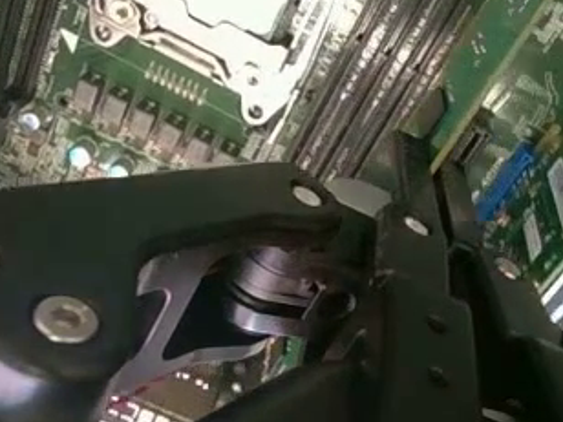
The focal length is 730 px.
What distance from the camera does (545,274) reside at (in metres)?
0.183

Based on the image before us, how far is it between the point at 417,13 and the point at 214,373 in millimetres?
167

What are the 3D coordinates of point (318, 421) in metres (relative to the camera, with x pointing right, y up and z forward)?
(0.004, -0.024, 0.081)

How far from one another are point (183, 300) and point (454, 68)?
0.133 metres

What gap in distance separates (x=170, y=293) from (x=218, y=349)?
0.57 inches

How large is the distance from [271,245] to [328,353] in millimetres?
19

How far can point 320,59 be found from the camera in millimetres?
235

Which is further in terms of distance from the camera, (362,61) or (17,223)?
(362,61)

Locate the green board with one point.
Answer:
(516,31)

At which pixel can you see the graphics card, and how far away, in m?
[560,212], 0.191 m

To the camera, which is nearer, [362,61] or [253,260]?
[253,260]

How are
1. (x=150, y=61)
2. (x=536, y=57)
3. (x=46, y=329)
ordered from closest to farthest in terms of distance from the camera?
(x=46, y=329)
(x=536, y=57)
(x=150, y=61)

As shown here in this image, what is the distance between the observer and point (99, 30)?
0.812 ft

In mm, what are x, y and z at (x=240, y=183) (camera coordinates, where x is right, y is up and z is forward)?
(-6, 4, 117)

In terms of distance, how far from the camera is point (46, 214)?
8.9 centimetres

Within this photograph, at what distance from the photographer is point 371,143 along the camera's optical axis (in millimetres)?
242

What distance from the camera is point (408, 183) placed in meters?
0.143

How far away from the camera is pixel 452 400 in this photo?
0.081m

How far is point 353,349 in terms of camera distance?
97 millimetres
